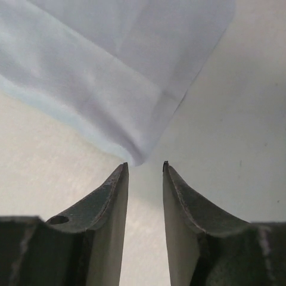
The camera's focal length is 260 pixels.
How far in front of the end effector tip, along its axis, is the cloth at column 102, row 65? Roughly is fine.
Around 7 cm forward.
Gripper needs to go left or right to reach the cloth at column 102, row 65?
Going by the photo, left.
